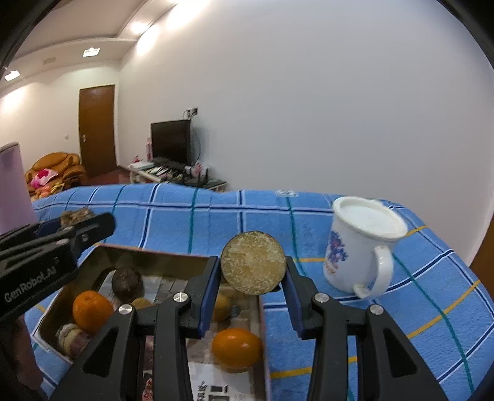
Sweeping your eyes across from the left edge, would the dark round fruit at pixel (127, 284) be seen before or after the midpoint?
Before

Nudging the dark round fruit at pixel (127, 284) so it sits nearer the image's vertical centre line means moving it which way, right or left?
Right

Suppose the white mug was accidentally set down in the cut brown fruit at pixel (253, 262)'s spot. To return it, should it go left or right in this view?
Right

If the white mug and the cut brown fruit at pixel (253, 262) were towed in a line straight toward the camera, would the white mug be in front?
No

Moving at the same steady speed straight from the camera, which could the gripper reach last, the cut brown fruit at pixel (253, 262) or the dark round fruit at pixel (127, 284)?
The dark round fruit

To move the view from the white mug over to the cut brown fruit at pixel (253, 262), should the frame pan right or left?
Left

